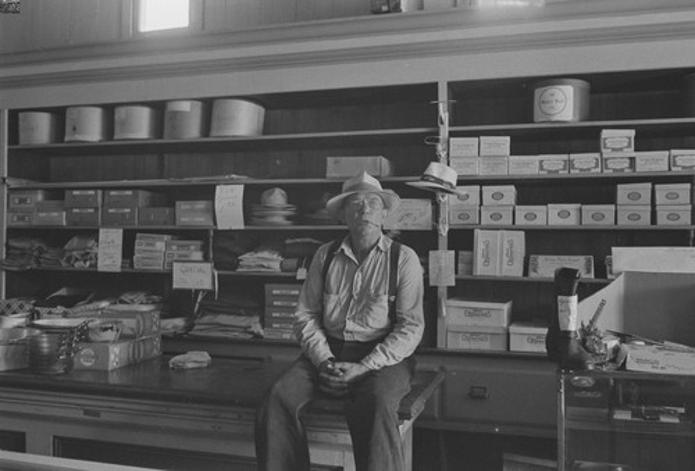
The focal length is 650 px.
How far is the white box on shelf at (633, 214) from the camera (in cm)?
343.2
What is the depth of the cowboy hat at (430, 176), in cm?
288.1
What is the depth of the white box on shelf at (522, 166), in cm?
355.9
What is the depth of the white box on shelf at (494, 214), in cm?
360.0
